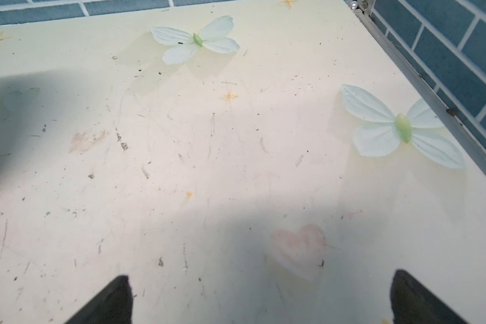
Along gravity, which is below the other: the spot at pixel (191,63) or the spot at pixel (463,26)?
The spot at pixel (191,63) is lower.
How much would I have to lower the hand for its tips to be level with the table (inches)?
The tips are 2.8 inches up.
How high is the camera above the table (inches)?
The camera is at 6.9 inches.
